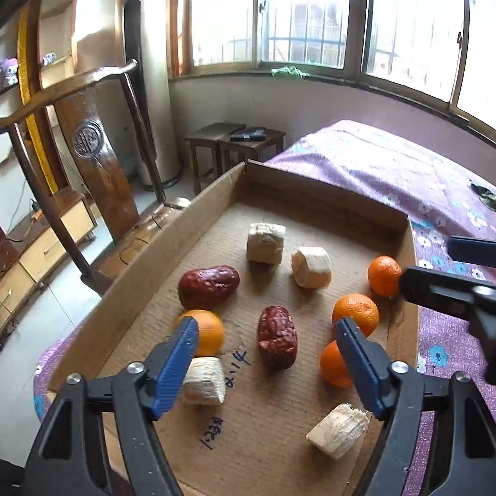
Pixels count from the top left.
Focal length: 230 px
Given the location of the wrinkled red date at pixel (278,340), what camera-frame translation (left/right, up/down, forward/back) would bring the cardboard tray at pixel (261,453) to it?
A) right by 1.1 centimetres / down by 7.2 centimetres / forward by 2.8 centimetres B) right by 1.1 centimetres / up by 7.2 centimetres / forward by 2.8 centimetres
B
From what you can see, is the wrinkled red date too wide to fit between fingers opened to 4 centimetres?
A) Yes B) No
B
